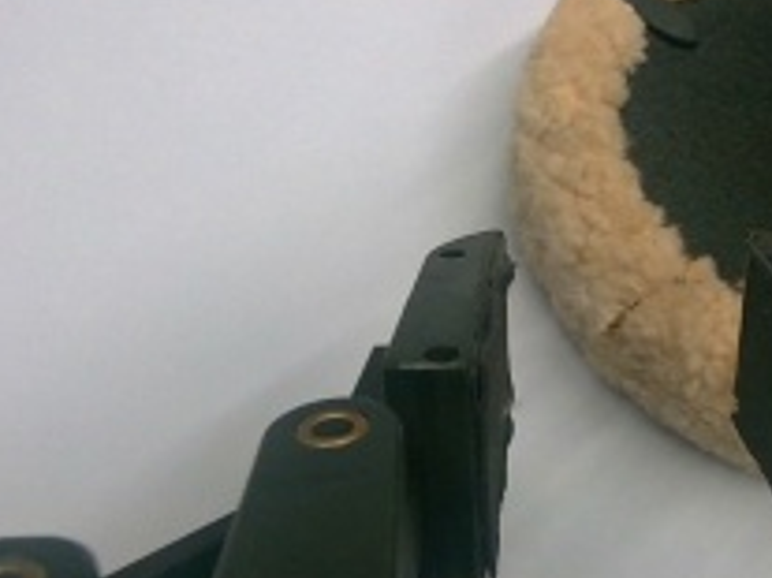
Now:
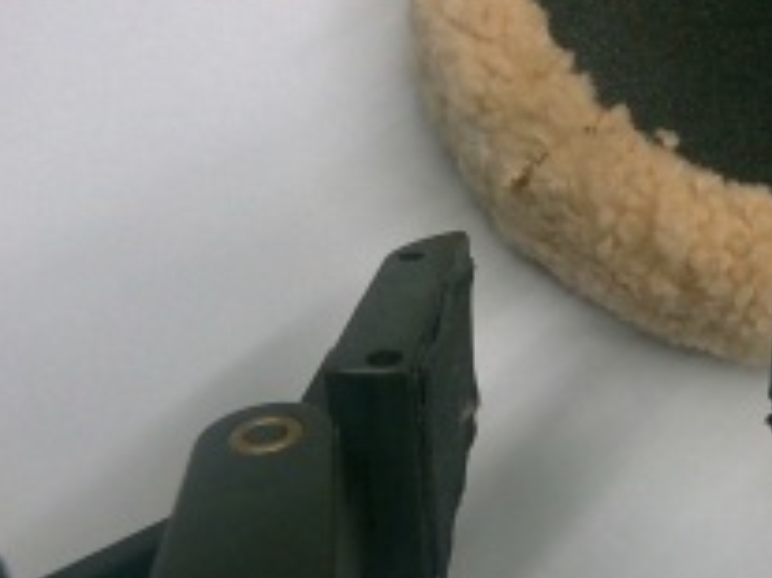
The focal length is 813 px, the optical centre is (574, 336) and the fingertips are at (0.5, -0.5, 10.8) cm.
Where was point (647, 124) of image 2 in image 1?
[730, 274]
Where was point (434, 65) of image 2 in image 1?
[535, 214]
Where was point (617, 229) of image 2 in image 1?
[704, 373]
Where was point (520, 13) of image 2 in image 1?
[615, 171]
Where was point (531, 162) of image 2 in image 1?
[624, 307]
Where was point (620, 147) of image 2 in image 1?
[707, 297]
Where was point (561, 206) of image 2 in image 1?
[652, 350]
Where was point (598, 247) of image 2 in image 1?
[685, 388]
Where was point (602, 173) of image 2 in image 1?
[691, 321]
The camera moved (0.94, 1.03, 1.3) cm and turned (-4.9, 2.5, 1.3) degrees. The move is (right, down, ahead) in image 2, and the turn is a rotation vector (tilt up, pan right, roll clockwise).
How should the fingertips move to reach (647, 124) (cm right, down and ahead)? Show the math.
In image 1: (730, 274)
Lens distortion: small
With the camera's turn undone = (730, 274) rotated by (4.9, -2.5, -1.3) degrees = (693, 201)
Shift in y = 201 - 124 = 77 px
Pixels from centre = 201 - 336 = -135 px
Depth = (focal length × move down - pixels from centre × move ahead) / shift = (813 × 1.03 - (-135) × 1.3) / 77 = (837.39 - (-175.5)) / 77 = 1012.89 / 77 = 13.2 cm
Right of the camera = (x - centre x) × depth / focal length = (647 - 574) × 13.2 / 813 = 1.2 cm
Down from the camera = (y - centre y) × depth / focal length = (124 - 336) × 13.2 / 813 = -3.4 cm
Offset = (right, down, depth) - fingertips = (1.2, -3.4, 13.2) - (0.5, -0.5, 10.8) = (0.7, -2.9, 2.4) cm
Between the fingers? no
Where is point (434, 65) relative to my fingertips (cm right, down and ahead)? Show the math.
In image 1: (535, 214)
Lens distortion: small
With the camera's turn undone = (535, 214) rotated by (4.9, -2.5, -1.3) degrees = (495, 143)
Shift in y = 143 - 65 = 78 px
Pixels from centre = 143 - 336 = -193 px
Depth = (focal length × move down - pixels from centre × move ahead) / shift = (813 × 1.03 - (-193) × 1.3) / 78 = (837.39 - (-250.9)) / 78 = 1088.29 / 78 = 14.0 cm
Right of the camera = (x - centre x) × depth / focal length = (434 - 574) × 14.0 / 813 = -2.4 cm
Down from the camera = (y - centre y) × depth / focal length = (65 - 336) × 14.0 / 813 = -4.7 cm
Offset = (right, down, depth) - fingertips = (-2.4, -4.7, 14.0) - (0.5, -0.5, 10.8) = (-2.9, -4.2, 3.2) cm
Between the fingers? no
